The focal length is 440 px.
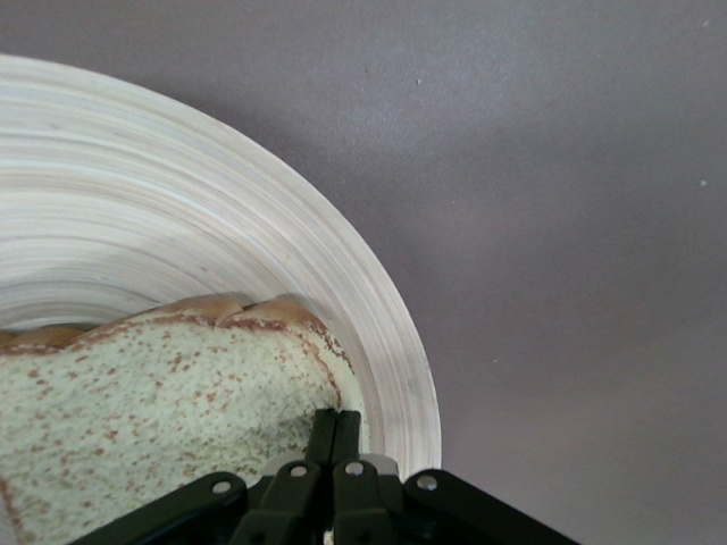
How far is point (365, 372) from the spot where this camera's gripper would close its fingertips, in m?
0.025

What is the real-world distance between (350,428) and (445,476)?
0.042 m

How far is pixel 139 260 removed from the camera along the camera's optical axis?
0.157 m

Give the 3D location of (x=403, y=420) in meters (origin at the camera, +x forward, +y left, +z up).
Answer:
(0.173, -0.015, -0.058)

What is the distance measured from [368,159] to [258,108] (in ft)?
0.170

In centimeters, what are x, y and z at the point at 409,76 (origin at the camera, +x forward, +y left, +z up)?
(19.5, -1.9, 8.8)

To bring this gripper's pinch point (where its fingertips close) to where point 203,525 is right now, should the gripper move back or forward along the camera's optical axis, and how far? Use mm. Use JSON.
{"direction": "back", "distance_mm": 63}

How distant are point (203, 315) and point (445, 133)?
0.432 feet

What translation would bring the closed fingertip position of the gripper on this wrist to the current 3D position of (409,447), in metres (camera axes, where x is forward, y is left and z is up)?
(0.012, -0.028, -0.010)

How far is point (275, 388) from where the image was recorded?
155 millimetres

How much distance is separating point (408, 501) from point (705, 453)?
0.258m

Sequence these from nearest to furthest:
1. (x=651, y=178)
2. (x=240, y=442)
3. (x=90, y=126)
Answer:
(x=90, y=126)
(x=240, y=442)
(x=651, y=178)

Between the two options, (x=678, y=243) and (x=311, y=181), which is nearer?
(x=311, y=181)

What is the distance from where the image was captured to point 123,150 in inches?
5.46

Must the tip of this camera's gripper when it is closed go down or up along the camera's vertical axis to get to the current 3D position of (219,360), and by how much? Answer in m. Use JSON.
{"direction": "up", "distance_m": 0.030}

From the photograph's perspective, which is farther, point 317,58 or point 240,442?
point 317,58

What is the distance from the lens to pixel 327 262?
15.8 centimetres

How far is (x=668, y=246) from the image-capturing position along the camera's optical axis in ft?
0.775

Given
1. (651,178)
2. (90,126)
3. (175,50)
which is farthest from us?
(651,178)

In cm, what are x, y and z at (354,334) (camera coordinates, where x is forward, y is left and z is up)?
(16.6, 0.4, -2.3)

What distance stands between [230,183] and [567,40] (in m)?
0.172

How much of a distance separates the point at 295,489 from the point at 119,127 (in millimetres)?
118

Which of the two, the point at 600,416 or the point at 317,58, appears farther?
the point at 600,416

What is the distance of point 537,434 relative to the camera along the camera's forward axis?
23.9 centimetres

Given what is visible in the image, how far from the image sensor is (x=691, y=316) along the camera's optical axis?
247 millimetres

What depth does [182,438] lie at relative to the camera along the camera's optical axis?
0.491 feet

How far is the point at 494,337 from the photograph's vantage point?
0.225m
